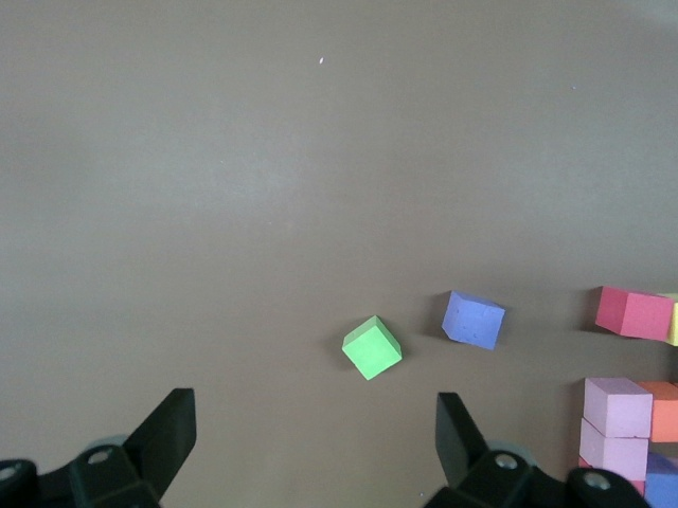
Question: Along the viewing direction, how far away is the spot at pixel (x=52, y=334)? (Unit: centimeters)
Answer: It's about 65.5 cm away.

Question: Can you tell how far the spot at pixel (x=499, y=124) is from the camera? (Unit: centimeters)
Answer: Around 58.7 cm.

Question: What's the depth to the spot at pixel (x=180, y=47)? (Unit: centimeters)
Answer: It's about 59.8 cm away.

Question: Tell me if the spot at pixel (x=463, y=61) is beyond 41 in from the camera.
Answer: nope

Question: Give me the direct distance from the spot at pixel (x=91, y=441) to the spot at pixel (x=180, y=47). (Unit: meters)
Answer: 0.643 m

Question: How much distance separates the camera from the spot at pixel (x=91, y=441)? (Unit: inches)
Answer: Looks like 26.5 in.

